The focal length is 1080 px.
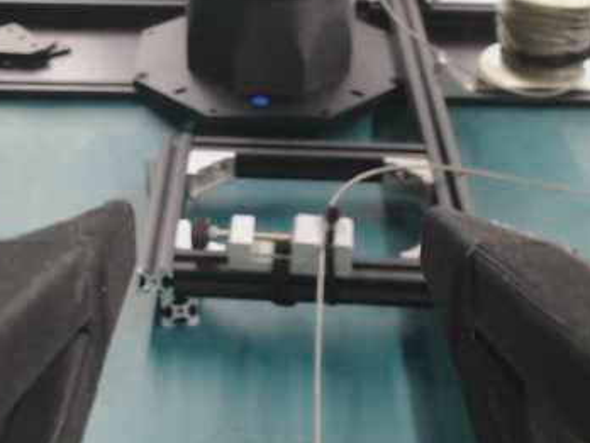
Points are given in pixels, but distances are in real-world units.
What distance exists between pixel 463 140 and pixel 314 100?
0.358ft

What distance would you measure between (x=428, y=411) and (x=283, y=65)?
0.305 m

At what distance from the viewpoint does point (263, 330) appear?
583 mm

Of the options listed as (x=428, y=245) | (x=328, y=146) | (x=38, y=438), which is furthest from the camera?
(x=328, y=146)

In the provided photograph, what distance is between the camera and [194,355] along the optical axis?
1.849ft

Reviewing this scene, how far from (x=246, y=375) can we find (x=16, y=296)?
435 mm

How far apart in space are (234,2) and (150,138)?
0.369 feet

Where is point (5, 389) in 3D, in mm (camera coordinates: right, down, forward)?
(-32, 18, 118)

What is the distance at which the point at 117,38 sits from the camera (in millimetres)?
890

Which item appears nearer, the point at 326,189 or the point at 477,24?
the point at 326,189

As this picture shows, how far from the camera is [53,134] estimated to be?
755 millimetres

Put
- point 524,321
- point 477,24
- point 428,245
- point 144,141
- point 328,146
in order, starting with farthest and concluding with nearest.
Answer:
point 477,24 > point 144,141 > point 328,146 > point 428,245 > point 524,321

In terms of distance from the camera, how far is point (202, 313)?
593mm

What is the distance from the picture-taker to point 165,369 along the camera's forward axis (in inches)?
21.78

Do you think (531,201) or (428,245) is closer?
(428,245)

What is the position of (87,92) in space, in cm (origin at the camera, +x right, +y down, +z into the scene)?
(-15.6, -9.7, 80.1)

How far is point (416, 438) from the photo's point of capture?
52.1 cm

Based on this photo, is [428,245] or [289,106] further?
[289,106]

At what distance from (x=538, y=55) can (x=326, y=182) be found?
0.224 metres

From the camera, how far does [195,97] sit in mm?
764

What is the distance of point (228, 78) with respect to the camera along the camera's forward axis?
0.768m

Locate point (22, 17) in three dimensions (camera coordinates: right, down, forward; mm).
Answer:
(-233, -174, 911)

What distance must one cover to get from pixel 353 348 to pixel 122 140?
0.873 feet
